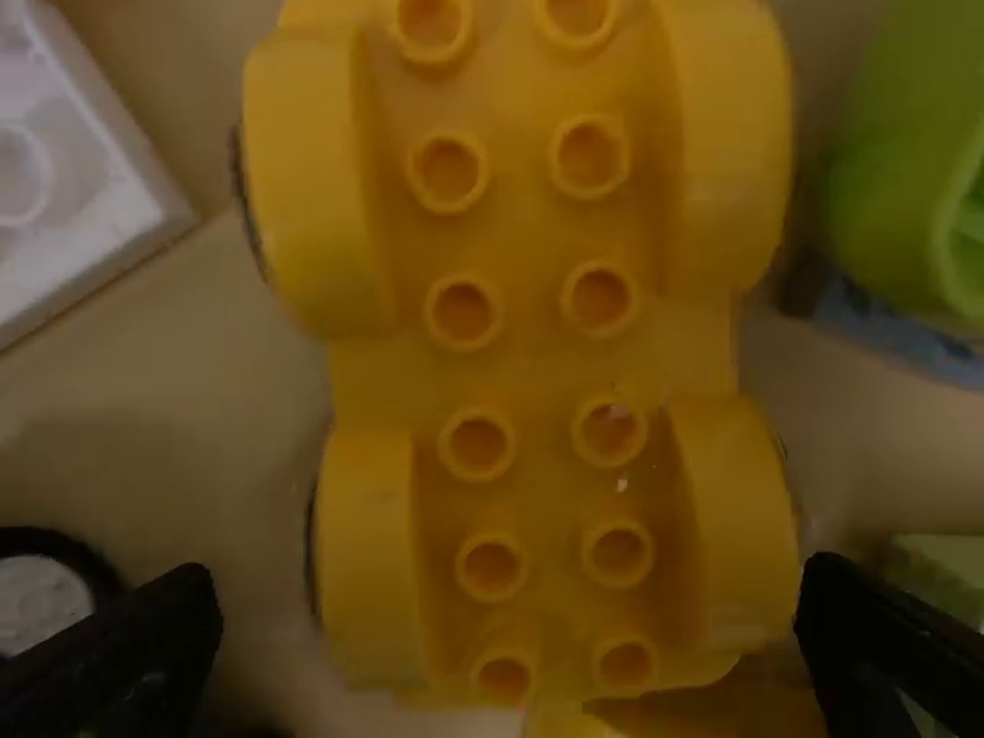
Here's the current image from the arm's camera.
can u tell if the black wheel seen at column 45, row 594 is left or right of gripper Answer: left
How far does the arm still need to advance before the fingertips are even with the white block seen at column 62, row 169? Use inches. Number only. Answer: 0.5
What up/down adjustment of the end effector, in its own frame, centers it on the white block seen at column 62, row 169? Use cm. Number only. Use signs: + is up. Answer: 6.2
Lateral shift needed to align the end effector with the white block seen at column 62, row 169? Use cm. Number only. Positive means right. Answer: -6.0
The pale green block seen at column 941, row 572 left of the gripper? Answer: No
